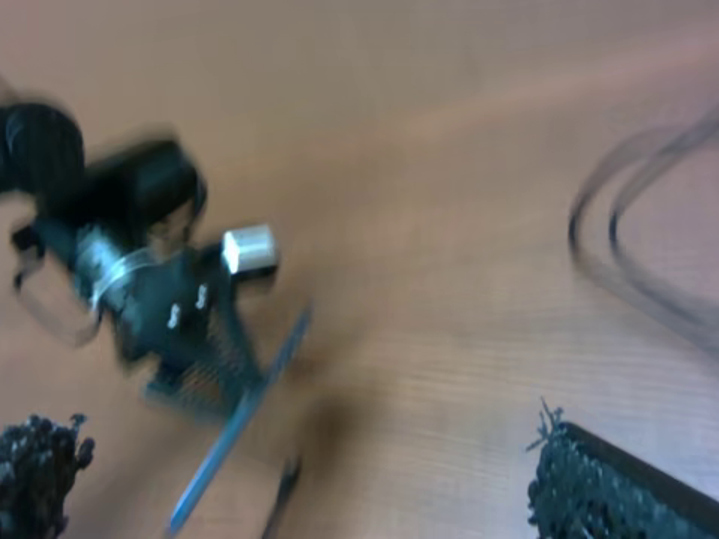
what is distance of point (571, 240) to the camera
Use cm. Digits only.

42.5

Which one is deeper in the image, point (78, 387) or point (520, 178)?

point (78, 387)

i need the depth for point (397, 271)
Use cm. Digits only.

48.6

